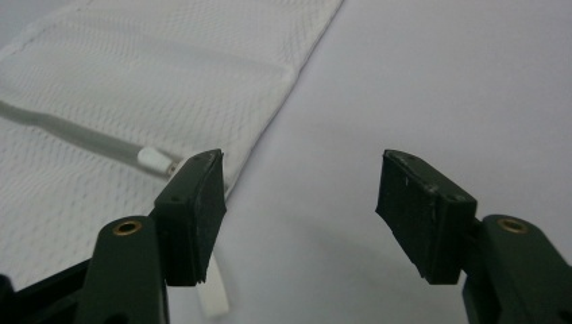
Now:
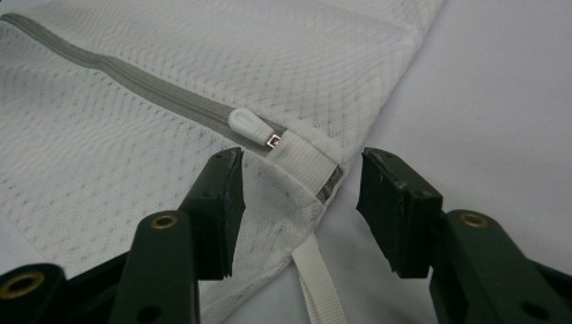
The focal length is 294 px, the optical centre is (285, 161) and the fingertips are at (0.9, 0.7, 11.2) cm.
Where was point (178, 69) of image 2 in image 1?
[104, 119]
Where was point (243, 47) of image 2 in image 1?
[159, 96]
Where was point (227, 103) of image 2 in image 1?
[140, 143]
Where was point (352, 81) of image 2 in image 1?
[239, 115]
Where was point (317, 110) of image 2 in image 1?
[208, 141]
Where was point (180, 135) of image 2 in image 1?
[104, 173]
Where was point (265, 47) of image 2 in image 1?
[177, 94]
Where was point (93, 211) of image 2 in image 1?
[36, 246]
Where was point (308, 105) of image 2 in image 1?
[201, 138]
